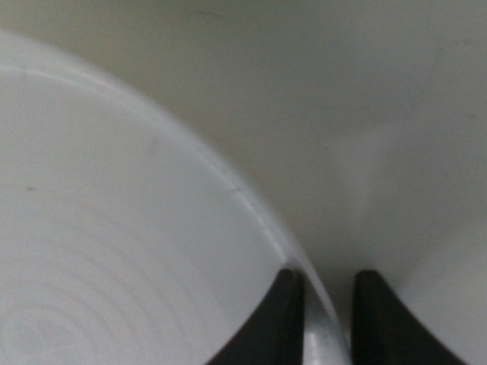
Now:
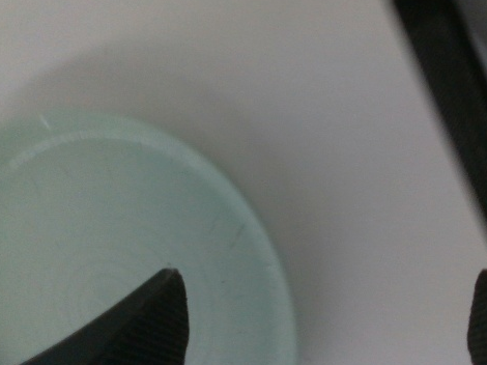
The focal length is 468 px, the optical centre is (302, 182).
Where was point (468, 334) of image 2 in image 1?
on the gripper
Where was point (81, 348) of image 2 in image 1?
on the gripper
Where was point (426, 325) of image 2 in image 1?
out of view
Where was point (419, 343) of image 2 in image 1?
out of view
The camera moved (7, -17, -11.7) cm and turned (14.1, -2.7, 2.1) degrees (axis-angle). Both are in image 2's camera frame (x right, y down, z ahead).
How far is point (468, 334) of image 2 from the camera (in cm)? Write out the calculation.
In image 1: it moves with the camera, so can't triangulate
Estimated depth ≈ 12.0 cm
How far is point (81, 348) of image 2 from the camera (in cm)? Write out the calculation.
In image 1: it moves with the camera, so can't triangulate
Estimated depth ≈ 7.9 cm
